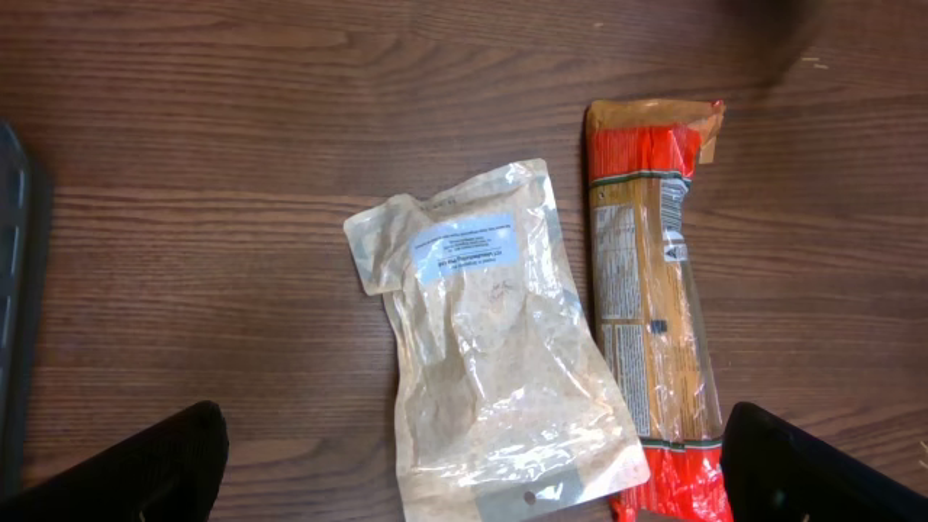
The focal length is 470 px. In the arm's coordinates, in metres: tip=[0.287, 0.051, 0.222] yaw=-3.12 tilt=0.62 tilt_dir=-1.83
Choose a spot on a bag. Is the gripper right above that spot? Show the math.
Bag: pixel (516, 440)
Where the gripper would land: (399, 359)
Gap right in the image: about 0.074 m
Gap up in the image: about -0.050 m
Image right, in the arm's axes = (cos(yaw), sin(yaw)) = (cos(-3.12), sin(-3.12)) = (-1.000, -0.022)
Image up, in the arm's axes = (-sin(yaw), cos(yaw)) = (0.022, -1.000)
Move = gap right * image right + gap up * image up = 0.074 * (-1.000, -0.022) + (-0.050) * (0.022, -1.000) = (-0.075, 0.048) m
New position = tip + move = (0.287, 0.051) + (-0.075, 0.048) = (0.212, 0.099) m
Distance to move = sqrt((-0.075)^2 + 0.048^2) = 0.089 m
Lined up (within 0.02 m)? 0.089 >= 0.02, so no
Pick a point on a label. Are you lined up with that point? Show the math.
Label: pixel (469, 244)
Where the gripper would land: (399, 359)
Gap right in the image: about 0.042 m
Gap up in the image: about 0.074 m
Image right, in the arm's axes = (cos(yaw), sin(yaw)) = (cos(-3.12), sin(-3.12)) = (-1.000, -0.022)
Image up, in the arm's axes = (-sin(yaw), cos(yaw)) = (0.022, -1.000)
Move = gap right * image right + gap up * image up = 0.042 * (-1.000, -0.022) + 0.074 * (0.022, -1.000) = (-0.040, -0.075) m
New position = tip + move = (0.287, 0.051) + (-0.040, -0.075) = (0.247, -0.024) m
Distance to move = sqrt((-0.040)^2 + (-0.075)^2) = 0.085 m
Lined up (within 0.02 m)? 0.085 >= 0.02, so no
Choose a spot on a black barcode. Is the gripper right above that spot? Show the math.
Black barcode: pixel (672, 186)
Where the gripper would land: (399, 359)
Gap right in the image: about 0.172 m
Gap up in the image: about 0.114 m
Image right, in the arm's axes = (cos(yaw), sin(yaw)) = (cos(-3.12), sin(-3.12)) = (-1.000, -0.022)
Image up, in the arm's axes = (-sin(yaw), cos(yaw)) = (0.022, -1.000)
Move = gap right * image right + gap up * image up = 0.172 * (-1.000, -0.022) + 0.114 * (0.022, -1.000) = (-0.169, -0.118) m
New position = tip + move = (0.287, 0.051) + (-0.169, -0.118) = (0.118, -0.067) m
Distance to move = sqrt((-0.169)^2 + (-0.118)^2) = 0.206 m
Lined up (within 0.02 m)? 0.206 >= 0.02, so no
